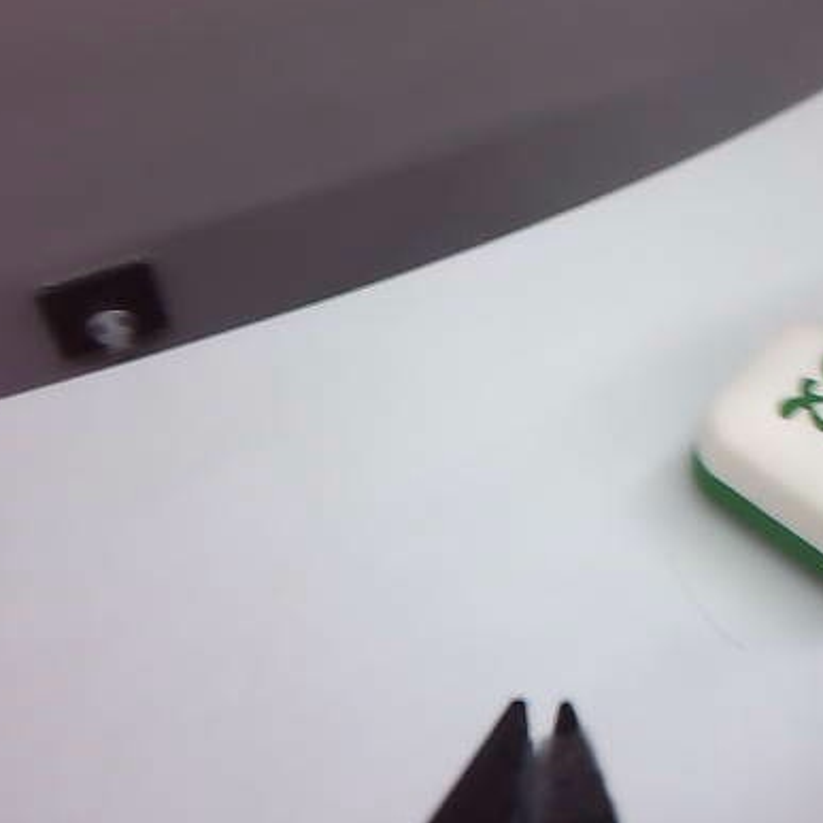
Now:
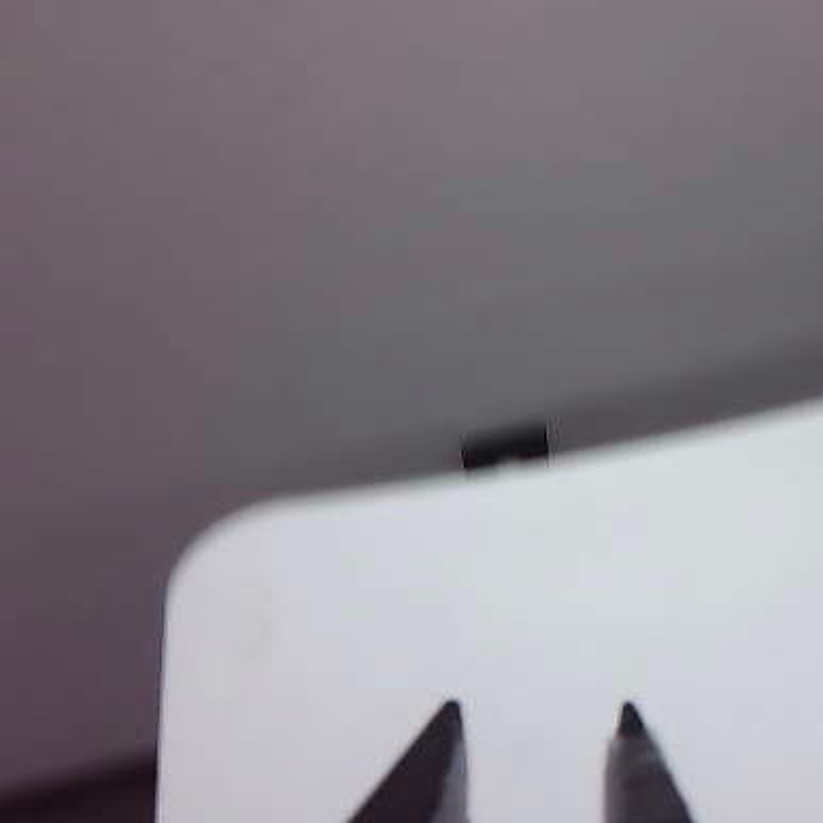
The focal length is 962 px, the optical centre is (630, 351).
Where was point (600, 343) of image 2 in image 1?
[196, 169]
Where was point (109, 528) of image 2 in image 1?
out of view
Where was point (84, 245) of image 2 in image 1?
out of view
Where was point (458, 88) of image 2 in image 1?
out of view
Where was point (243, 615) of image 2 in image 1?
out of view
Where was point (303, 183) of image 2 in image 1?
out of view
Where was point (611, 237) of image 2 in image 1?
[183, 36]
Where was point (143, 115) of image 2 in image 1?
out of view
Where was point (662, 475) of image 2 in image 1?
[275, 370]
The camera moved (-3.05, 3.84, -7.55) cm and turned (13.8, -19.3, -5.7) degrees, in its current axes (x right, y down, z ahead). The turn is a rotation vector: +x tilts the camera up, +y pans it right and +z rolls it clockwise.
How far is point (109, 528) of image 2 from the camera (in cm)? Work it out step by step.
In image 1: out of view, so can't triangulate
Depth ≈ 82.9 cm
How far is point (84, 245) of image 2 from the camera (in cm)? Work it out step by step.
In image 1: out of view, so can't triangulate
Depth ≈ 67.5 cm
